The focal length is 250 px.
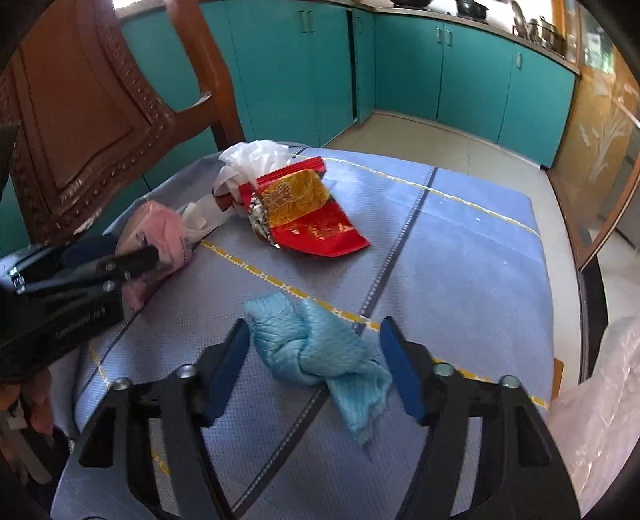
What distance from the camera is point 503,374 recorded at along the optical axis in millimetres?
104

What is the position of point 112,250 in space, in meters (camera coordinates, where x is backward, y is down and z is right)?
(-0.152, -0.008, -0.169)

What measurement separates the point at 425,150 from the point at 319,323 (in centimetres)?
128.2

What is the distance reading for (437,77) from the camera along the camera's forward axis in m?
1.016

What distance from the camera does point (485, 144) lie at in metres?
1.148

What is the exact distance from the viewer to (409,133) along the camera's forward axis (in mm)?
1220

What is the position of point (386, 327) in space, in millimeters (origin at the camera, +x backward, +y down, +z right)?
(-107, 31, 32)

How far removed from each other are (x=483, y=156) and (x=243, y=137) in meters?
1.349

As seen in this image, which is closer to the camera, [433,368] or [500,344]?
[433,368]

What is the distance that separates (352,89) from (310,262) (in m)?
1.275

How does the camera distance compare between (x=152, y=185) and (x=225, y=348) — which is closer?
(x=225, y=348)

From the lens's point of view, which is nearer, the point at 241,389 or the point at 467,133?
the point at 241,389

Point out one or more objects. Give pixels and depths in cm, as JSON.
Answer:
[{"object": "knotted light blue plastic bag", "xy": [316, 348], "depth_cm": 10.6}, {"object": "crumpled white plastic bag", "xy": [248, 160], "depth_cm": 17.6}]

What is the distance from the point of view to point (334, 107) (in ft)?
3.285

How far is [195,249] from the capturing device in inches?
8.06

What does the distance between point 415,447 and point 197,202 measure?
0.771ft

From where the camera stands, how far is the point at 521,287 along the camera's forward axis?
13.7cm

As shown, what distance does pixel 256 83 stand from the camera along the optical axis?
0.580 metres
